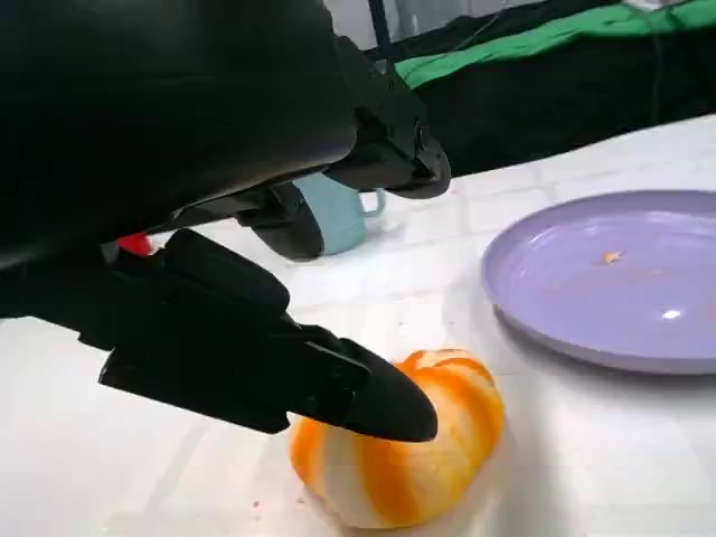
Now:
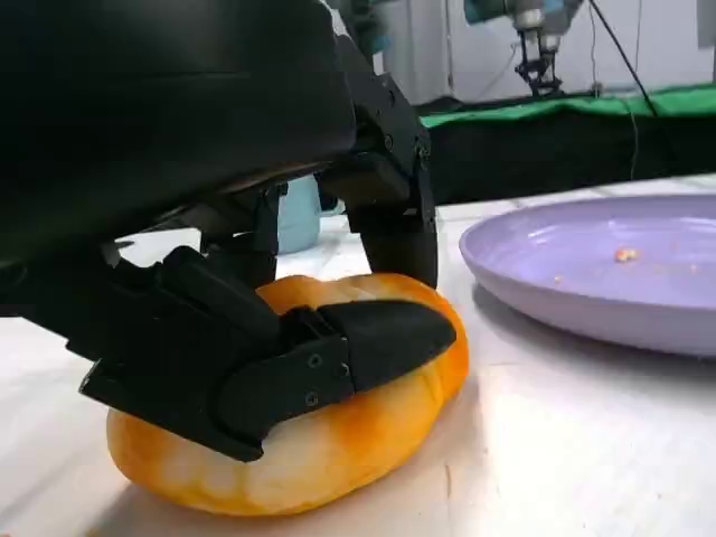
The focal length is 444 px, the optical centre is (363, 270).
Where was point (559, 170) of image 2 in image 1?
[580, 101]
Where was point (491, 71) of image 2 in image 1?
out of view
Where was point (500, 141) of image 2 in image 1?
[519, 79]
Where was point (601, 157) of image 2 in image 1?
[621, 82]
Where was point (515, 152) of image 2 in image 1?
[534, 88]
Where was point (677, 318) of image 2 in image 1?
[607, 349]
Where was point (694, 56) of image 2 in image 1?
out of view
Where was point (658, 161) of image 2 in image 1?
[681, 79]
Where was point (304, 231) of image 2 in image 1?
[353, 231]
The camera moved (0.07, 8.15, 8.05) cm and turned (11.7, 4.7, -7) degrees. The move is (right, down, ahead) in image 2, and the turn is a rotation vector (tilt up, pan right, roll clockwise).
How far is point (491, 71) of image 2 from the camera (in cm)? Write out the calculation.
Same point in image 1: out of view, so can't triangulate
Depth ≈ 147.9 cm
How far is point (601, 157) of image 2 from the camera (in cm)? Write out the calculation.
Same point in image 1: (621, 82)
Lens distortion: small
With the camera's turn undone = (621, 82) rotated by (-11.7, -4.7, 7) degrees = (576, 214)
Disparity in y = 214 - 157 = 57 px
Pixels from centre = 214 - 270 = -56 px
Depth = (focal length × move down - pixels from centre × move ahead) / disparity = (444 × 8.15 - (-56) × 8.05) / 57 = (3618.6 - (-450.8)) / 57 = 4069.4 / 57 = 71.4 cm
